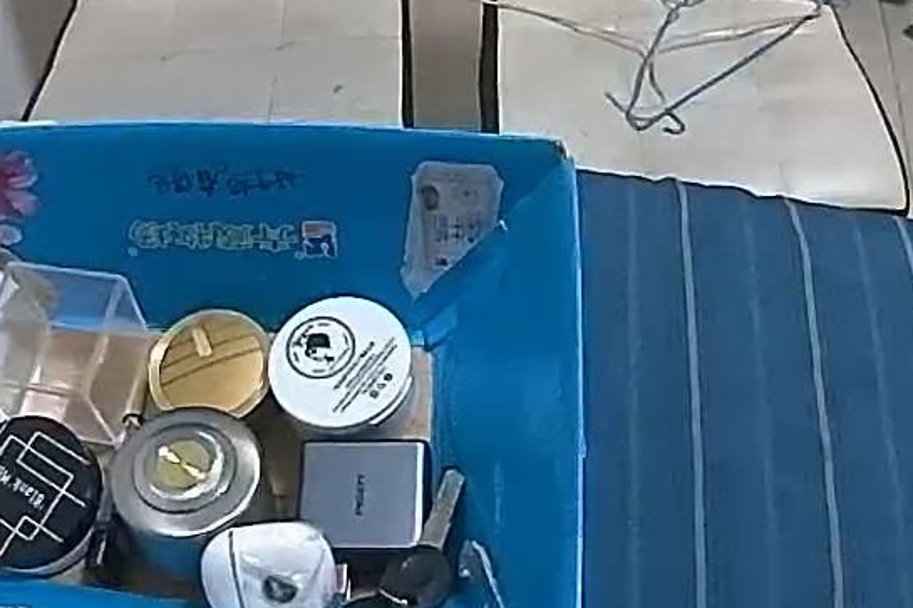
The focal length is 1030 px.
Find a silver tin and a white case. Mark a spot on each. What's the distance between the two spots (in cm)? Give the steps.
Silver tin: pixel (185, 483), depth: about 42.7 cm
White case: pixel (262, 570), depth: about 40.6 cm
Difference across the image: about 5.0 cm
Depth difference = 42.7 - 40.6 = 2.1 cm
Total distance = sqrt(difference across the image^2 + depth difference^2) = sqrt(5.0^2 + 2.1^2) = 5.4 cm
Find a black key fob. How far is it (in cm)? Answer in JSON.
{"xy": [402, 592], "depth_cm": 41.1}
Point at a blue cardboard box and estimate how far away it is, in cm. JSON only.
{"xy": [521, 397], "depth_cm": 42.1}
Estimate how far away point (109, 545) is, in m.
0.449
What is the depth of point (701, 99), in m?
1.026
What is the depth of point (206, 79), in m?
1.056
